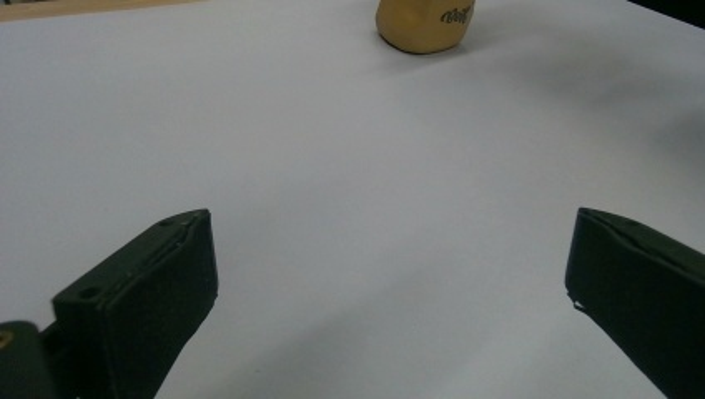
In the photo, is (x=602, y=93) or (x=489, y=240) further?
(x=602, y=93)

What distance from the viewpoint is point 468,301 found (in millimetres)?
158

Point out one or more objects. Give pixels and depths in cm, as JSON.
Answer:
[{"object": "tan cup", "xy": [423, 24], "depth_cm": 29.3}]

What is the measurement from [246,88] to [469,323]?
204mm

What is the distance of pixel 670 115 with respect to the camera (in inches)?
11.47

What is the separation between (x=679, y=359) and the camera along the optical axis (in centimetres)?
6.2

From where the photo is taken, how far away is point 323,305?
149mm

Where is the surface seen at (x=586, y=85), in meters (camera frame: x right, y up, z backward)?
(0.203, 0.100, -0.312)

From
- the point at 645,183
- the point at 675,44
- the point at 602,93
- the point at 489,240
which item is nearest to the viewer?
the point at 489,240

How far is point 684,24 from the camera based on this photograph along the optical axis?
17.79 inches

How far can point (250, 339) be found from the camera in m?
0.136

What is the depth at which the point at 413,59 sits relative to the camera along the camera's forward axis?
12.15 inches

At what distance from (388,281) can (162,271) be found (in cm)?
10.9

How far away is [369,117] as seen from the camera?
0.801 ft

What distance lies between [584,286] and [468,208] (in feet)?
0.377

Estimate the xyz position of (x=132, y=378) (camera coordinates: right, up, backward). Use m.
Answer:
(-0.036, -0.029, -0.059)

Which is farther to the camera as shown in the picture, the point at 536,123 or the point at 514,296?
the point at 536,123

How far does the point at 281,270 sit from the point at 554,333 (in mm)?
119
